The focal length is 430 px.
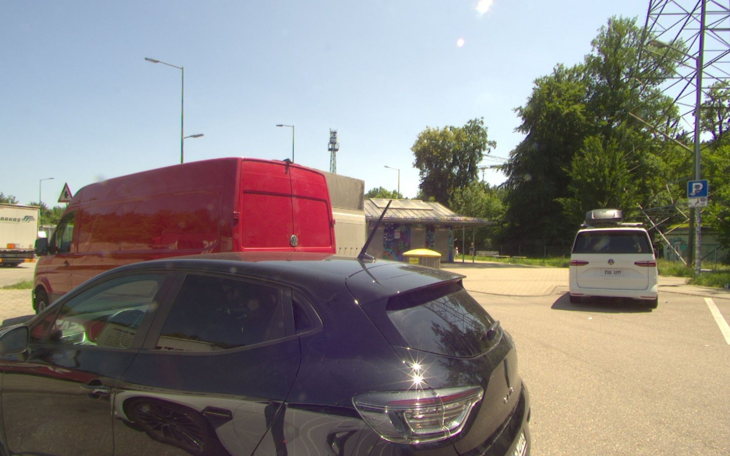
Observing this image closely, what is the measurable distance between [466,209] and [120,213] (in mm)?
44625

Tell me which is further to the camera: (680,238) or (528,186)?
(528,186)

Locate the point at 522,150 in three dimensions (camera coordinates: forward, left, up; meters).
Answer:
(52.75, -19.09, 9.07)

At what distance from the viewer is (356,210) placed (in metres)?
9.40

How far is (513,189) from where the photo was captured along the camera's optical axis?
54.6m

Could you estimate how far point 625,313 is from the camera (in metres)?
9.38

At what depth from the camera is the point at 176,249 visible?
17.8 feet

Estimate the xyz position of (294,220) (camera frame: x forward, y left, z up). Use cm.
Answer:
(557, 91, 10)

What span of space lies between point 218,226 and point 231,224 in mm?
218

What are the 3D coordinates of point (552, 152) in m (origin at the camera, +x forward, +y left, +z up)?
(50.15, -21.72, 8.40)

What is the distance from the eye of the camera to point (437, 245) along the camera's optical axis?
3028 cm

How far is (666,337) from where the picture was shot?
6.94 meters

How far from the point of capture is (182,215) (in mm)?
5450

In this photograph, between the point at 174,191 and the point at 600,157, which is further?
the point at 600,157

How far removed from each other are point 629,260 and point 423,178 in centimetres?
5526

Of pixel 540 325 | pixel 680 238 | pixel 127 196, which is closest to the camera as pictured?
pixel 127 196

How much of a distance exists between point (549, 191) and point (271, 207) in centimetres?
4862

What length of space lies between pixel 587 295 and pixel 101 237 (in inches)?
396

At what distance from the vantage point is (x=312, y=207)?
5.89m

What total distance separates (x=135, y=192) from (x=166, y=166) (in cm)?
80

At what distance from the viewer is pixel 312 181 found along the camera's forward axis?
5.93 m

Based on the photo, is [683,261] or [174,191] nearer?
[174,191]

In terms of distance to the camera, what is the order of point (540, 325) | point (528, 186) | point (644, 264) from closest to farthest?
point (540, 325), point (644, 264), point (528, 186)
